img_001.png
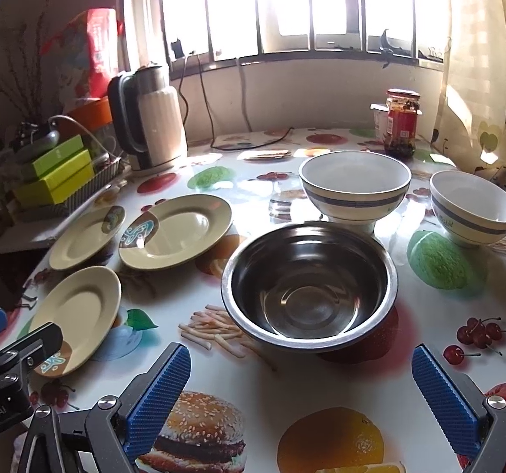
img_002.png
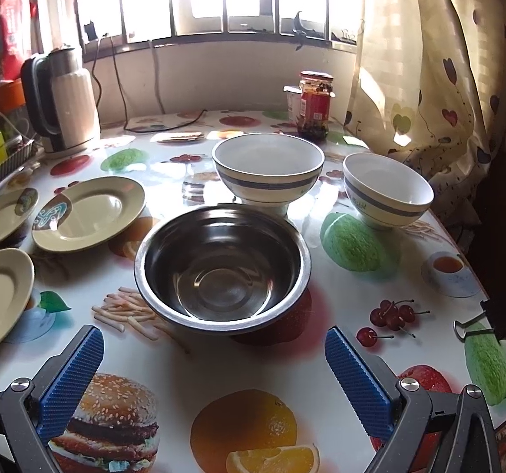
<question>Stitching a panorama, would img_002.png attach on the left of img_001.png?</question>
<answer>No.</answer>
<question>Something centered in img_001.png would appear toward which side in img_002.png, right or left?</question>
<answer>Left.</answer>
